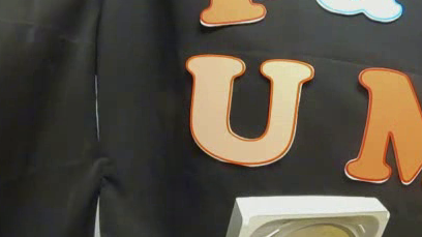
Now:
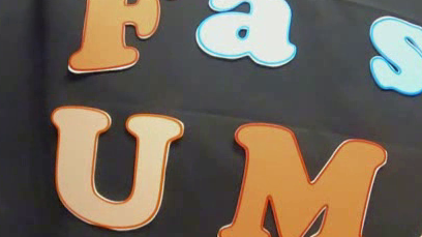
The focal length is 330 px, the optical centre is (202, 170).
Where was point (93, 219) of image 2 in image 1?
[226, 157]
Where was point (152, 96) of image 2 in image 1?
[280, 46]
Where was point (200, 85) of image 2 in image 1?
[322, 36]
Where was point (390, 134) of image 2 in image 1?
out of view
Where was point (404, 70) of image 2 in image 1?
out of view
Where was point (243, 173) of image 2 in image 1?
[367, 111]
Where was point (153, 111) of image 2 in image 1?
[284, 57]
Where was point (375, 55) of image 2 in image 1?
out of view
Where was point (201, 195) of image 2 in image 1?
[328, 132]
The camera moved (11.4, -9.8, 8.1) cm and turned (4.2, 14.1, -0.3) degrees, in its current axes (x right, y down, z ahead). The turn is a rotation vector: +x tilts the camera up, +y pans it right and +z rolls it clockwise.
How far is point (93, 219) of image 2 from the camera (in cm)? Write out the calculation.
Match in image 1: (226, 157)
Lens distortion: too large to triangulate
Estimated depth ≈ 68.8 cm
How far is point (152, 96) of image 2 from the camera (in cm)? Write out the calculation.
Match in image 1: (280, 46)
Lens distortion: too large to triangulate
Estimated depth ≈ 66.1 cm
